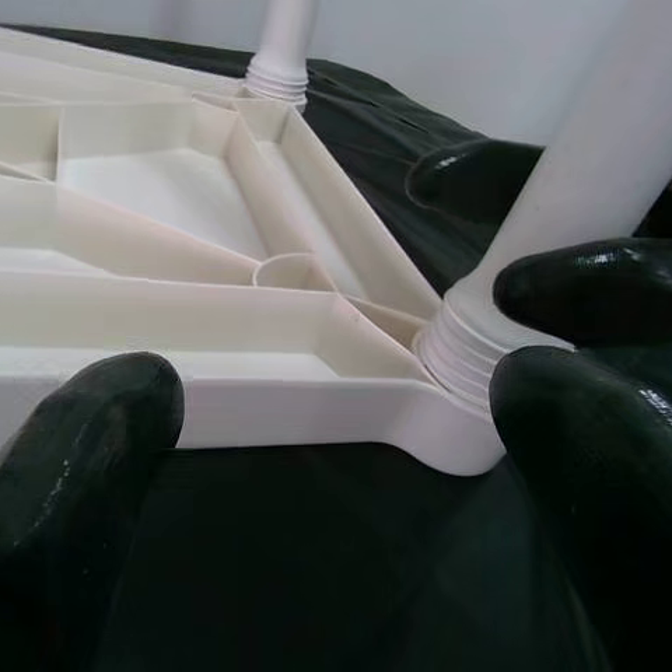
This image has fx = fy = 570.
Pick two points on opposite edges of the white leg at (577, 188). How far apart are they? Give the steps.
Real size ≈ 3.3 cm
Edge pixels: (539, 164), (636, 225)
Size in the image = √((636 − 539)² + (225 − 164)²) = 115 px
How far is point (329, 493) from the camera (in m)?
0.190
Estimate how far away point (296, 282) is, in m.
0.243
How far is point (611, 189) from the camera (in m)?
0.158
